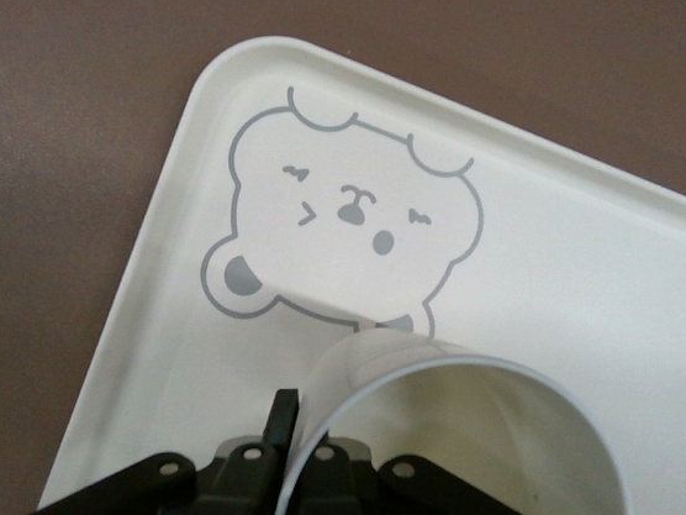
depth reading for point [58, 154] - 176 millimetres.
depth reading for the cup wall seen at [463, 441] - 177 millimetres.
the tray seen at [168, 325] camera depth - 177 millimetres.
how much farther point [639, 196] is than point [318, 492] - 95 millimetres.
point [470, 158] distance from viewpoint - 192 millimetres.
